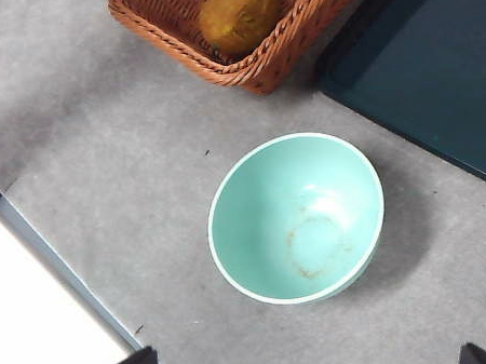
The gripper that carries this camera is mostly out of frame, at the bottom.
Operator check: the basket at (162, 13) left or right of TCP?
Left
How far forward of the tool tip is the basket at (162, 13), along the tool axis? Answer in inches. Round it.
Around 16 in
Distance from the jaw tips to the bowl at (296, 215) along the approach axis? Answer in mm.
Around 248 mm
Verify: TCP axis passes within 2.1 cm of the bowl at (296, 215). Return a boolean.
False
